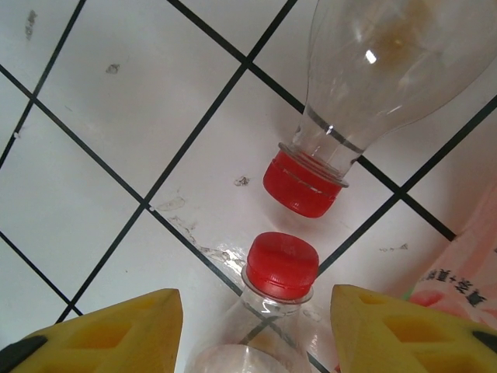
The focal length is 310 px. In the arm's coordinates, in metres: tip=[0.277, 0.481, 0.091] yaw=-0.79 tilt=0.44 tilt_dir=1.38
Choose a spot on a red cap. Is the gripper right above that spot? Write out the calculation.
Red cap: pixel (282, 260)
Where the gripper would land: (273, 268)
Gap right in the picture: about 0.004 m
Gap up in the picture: about 0.002 m
Picture right, in the arm's axes = (cos(yaw), sin(yaw)) = (cos(-0.79), sin(-0.79)) = (0.704, -0.710)
Picture up, in the arm's axes = (-sin(yaw), cos(yaw)) = (0.710, 0.704)
Move = gap right * picture right + gap up * picture up = 0.004 * (0.704, -0.710) + 0.002 * (0.710, 0.704) = (0.004, -0.001) m
New position = tip + move = (0.277, 0.481) + (0.004, -0.001) = (0.281, 0.480) m
Length of the move = sqrt(0.004^2 + (-0.001)^2) = 0.004 m
Lined up (within 0.02 m)? 0.004 < 0.02, so yes
